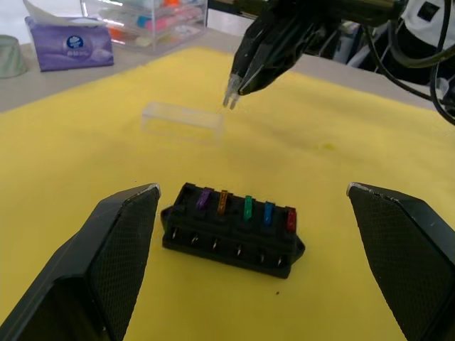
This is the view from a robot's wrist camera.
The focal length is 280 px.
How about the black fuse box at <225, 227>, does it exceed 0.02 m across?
yes
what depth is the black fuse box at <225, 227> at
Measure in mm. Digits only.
195
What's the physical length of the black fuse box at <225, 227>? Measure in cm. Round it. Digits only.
11
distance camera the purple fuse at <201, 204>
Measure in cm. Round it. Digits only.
20
